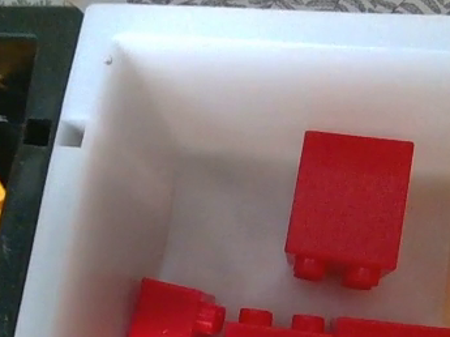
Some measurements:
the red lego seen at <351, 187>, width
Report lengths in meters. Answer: 0.031 m
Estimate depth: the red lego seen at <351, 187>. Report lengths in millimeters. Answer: 149 mm
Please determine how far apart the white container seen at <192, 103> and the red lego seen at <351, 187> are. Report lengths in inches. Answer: 2.1 in
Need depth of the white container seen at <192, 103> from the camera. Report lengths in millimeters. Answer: 150 mm
